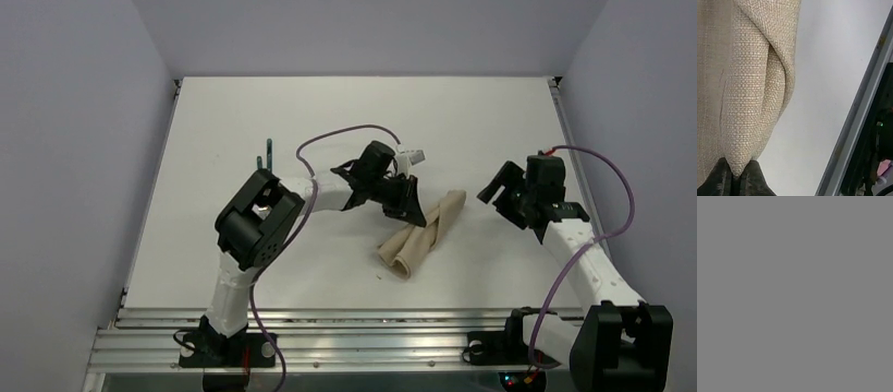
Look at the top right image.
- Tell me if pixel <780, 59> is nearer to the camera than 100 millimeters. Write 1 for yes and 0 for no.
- 0
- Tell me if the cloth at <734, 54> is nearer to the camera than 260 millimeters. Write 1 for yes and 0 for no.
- 1
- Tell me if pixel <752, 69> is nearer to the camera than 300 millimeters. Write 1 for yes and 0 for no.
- 1
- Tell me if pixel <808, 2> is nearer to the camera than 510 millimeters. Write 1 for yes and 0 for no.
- 1
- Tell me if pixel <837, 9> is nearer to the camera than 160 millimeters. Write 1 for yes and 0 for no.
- 0
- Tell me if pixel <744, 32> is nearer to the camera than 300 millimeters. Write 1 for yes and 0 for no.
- 1
